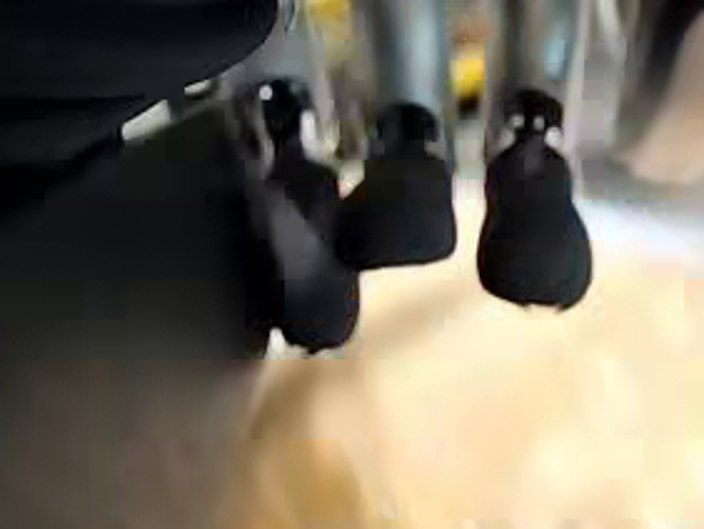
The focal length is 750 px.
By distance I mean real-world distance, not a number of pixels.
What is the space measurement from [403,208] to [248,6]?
1.85 inches

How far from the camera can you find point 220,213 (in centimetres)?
9.5

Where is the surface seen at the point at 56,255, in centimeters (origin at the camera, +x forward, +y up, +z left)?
(6.8, 0.1, 2.5)

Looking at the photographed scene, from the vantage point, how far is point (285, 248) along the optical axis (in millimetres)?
107

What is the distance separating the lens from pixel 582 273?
106 mm

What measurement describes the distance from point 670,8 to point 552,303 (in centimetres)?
4.4

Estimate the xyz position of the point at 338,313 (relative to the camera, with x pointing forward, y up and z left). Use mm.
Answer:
(115, -7, 2)

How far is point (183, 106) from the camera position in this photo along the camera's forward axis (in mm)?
88

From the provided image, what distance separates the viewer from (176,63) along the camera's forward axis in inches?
2.59

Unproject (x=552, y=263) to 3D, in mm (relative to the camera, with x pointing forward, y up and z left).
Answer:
(104, 0, -28)

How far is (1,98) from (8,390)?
0.074 feet

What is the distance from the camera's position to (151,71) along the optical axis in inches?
2.54

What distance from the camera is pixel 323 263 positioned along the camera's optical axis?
110mm

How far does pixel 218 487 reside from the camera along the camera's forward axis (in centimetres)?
9.6

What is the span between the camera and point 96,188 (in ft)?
0.242
